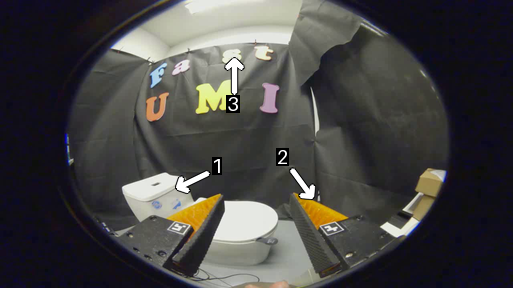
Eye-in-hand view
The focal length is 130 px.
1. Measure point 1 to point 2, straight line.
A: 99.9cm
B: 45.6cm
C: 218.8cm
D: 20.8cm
A
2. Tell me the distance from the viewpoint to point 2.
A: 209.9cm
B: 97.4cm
B
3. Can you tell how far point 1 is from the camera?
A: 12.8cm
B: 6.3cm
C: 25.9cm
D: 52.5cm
D
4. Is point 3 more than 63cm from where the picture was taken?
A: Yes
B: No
A
